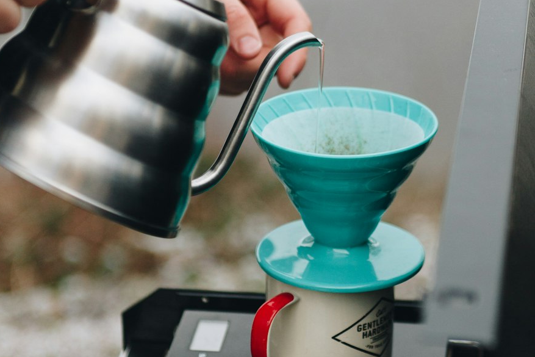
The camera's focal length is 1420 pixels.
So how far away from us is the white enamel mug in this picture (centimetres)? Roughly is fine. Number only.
89

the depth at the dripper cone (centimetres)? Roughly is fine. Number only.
95

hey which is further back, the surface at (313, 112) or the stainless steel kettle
surface at (313, 112)

